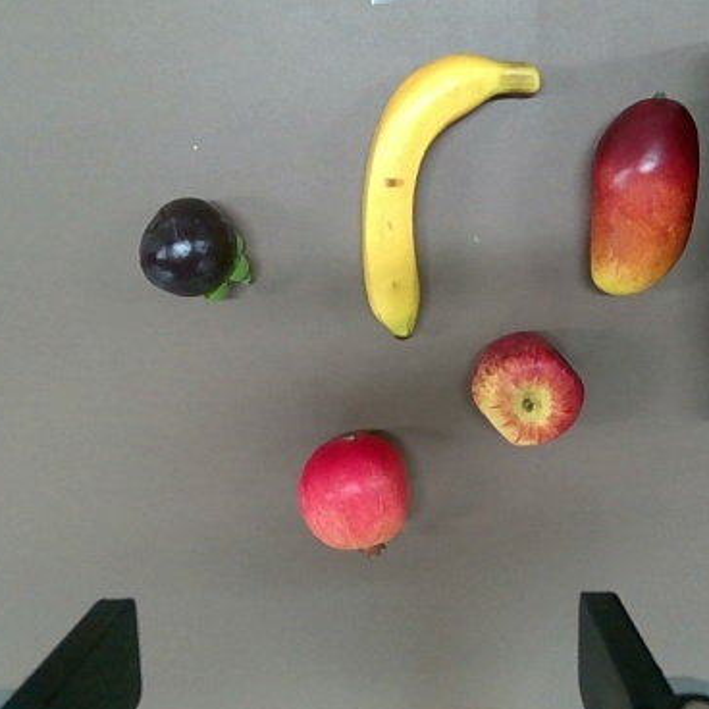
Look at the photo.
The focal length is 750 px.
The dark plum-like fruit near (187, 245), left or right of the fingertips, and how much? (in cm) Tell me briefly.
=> Roughly 12.6 cm left.
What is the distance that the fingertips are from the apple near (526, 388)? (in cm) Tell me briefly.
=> Something like 31.3 cm.
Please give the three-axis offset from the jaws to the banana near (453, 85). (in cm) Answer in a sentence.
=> The banana near (453, 85) is 3.5 cm right, 18.2 cm up and 29.4 cm forward.
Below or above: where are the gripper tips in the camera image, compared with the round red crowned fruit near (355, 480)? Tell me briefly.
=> In the camera image, the gripper tips are below the round red crowned fruit near (355, 480).
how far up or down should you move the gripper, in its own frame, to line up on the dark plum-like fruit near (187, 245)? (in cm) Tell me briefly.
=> The dark plum-like fruit near (187, 245) is 8.8 cm up.
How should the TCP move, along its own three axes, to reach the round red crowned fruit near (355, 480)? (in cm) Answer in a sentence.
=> The gripper should go 2.6 cm left, 6.5 cm down and 32.3 cm forward.
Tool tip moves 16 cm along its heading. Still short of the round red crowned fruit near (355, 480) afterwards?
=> Yep
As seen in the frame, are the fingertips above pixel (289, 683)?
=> Yep.
